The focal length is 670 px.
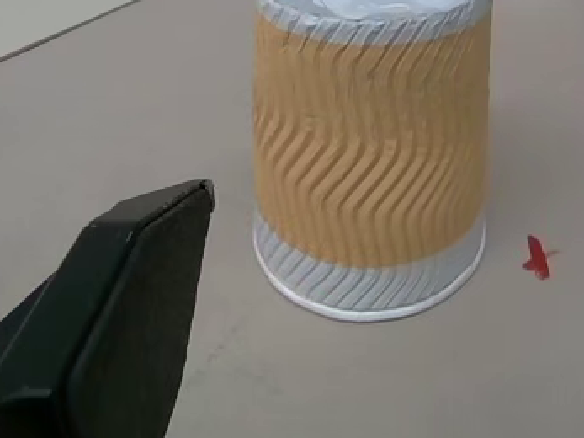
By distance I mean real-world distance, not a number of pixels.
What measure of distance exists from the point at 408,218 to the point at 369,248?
0.013 m

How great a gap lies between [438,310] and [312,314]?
0.115 feet

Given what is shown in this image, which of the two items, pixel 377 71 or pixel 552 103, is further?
pixel 552 103

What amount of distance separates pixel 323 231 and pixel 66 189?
0.104m

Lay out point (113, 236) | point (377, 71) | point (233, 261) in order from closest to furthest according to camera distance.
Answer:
point (113, 236) → point (377, 71) → point (233, 261)

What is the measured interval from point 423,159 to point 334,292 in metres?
0.049

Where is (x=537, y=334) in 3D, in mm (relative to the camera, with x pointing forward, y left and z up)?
(176, -66, -31)

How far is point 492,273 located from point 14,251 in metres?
0.143

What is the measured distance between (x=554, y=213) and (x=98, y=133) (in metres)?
0.163

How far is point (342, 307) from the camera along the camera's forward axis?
18.6 centimetres

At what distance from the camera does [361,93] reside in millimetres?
142

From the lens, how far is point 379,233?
0.546 feet

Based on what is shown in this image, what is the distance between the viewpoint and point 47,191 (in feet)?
0.762

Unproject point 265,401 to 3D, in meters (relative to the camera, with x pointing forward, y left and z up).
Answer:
(0.172, 0.006, -0.045)

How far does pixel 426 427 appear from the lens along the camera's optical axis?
16.2 centimetres

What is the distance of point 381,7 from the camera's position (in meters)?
0.138

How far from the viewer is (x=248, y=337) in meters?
0.186

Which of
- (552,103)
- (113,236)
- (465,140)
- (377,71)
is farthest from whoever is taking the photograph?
(552,103)

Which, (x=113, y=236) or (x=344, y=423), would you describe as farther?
(x=344, y=423)

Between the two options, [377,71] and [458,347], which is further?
[458,347]

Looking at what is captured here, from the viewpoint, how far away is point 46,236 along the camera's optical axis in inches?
8.58

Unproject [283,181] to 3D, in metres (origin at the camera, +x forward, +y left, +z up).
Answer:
(0.168, 0.002, 0.010)

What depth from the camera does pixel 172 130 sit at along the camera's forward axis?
0.249 m
